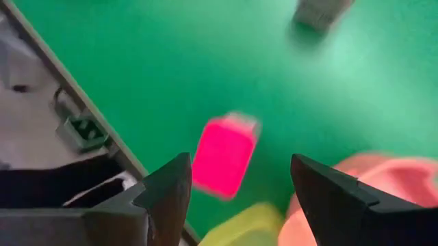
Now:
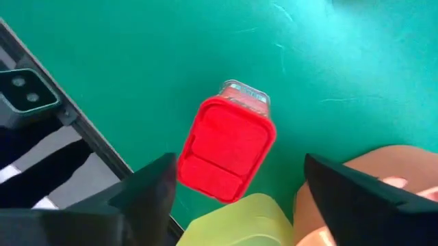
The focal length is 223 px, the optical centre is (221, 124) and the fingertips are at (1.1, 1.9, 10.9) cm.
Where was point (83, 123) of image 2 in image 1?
[124, 153]
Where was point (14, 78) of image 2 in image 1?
[81, 124]
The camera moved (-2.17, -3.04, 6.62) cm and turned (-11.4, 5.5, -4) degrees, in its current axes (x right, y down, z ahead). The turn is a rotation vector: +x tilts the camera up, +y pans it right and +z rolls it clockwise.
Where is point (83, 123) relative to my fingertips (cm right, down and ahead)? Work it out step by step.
Same point in image 1: (124, 153)
Lens distortion: small
Without the rotation = (124, 153) rotated by (11.4, -5.5, 4) degrees = (97, 101)
Shift in y = 101 - 123 = -22 px
Pixels from centre = 101 - 124 = -23 px
Depth = (focal length * move down - pixels from centre * move ahead) / shift = (223 * (-3.04) - (-23) * 6.62) / (-22) = (-677.92 - (-152.26)) / (-22) = -525.66 / (-22) = 23.9 cm
Right of the camera = (x - centre x) * depth / focal length = (83 - 221) * 23.9 / 223 = -14.8 cm
Down from the camera = (y - centre y) * depth / focal length = (123 - 124) * 23.9 / 223 = -0.1 cm
Offset = (right, down, depth) - fingertips = (-14.8, -0.1, 23.9) - (1.1, 1.9, 10.9) = (-15.9, -2.0, 13.0) cm
If I closed now, would that point be between the fingertips? no
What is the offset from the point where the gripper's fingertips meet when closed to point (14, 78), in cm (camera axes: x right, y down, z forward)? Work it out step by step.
Same point in image 1: (81, 124)
Lens distortion: small
Without the rotation = (81, 124) rotated by (11.4, -5.5, 4) degrees = (47, 66)
Shift in x = 47 - 14 = 33 px
Pixels from centre = 47 - 221 = -174 px
Depth = (focal length * move right - pixels from centre * move ahead) / shift = (223 * (-2.17) - (-174) * 6.62) / 33 = (-483.91 - (-1151.88)) / 33 = 667.97 / 33 = 20.2 cm
Right of the camera: about -19.1 cm
Down from the camera: about -4.2 cm
Offset = (right, down, depth) - fingertips = (-19.1, -4.2, 20.2) - (1.1, 1.9, 10.9) = (-20.2, -6.1, 9.3) cm
If I closed now, would that point be between the fingertips? no
